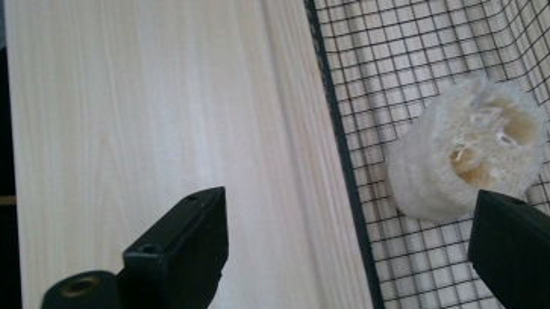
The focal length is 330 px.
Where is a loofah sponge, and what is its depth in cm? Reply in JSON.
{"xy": [467, 150], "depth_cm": 15.2}
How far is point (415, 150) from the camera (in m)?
0.17
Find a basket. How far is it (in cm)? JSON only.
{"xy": [400, 47], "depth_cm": 24.9}
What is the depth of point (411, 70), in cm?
24.5
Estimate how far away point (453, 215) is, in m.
0.17
